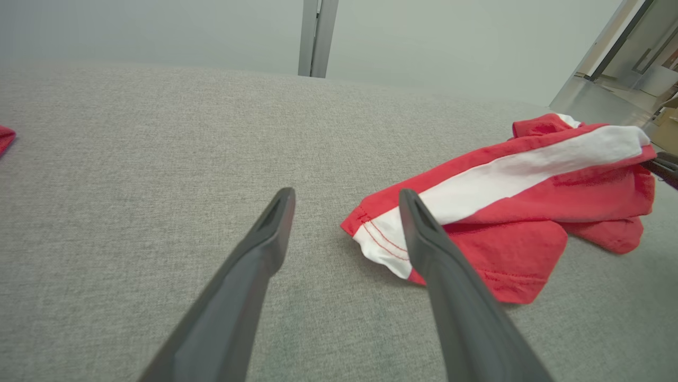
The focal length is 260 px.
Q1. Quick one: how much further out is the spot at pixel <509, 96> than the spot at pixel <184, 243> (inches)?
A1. 30.0

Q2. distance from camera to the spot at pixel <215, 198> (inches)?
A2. 7.0

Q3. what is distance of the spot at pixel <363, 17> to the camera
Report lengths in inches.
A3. 24.1

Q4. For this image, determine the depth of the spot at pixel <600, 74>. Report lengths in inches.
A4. 122.7

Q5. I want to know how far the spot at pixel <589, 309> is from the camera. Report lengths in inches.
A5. 7.3

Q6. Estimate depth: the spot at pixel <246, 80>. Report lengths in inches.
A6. 12.9

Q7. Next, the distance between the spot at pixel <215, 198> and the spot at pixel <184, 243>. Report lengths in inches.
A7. 1.4

